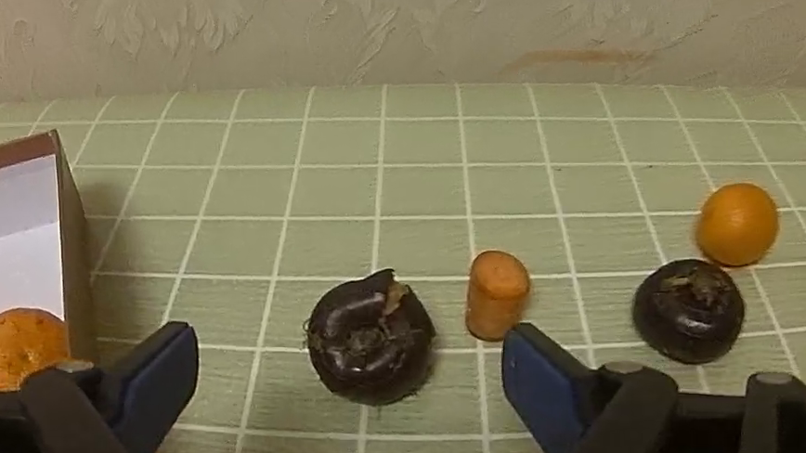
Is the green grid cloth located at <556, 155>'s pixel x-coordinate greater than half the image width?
yes
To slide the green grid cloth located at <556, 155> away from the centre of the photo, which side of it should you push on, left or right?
left
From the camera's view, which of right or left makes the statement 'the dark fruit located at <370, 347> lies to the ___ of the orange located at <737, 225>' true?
left
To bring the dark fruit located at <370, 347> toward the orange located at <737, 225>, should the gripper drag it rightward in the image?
yes
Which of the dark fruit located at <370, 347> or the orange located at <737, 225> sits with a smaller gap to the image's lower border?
the dark fruit
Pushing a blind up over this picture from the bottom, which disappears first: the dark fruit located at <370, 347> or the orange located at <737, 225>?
the dark fruit
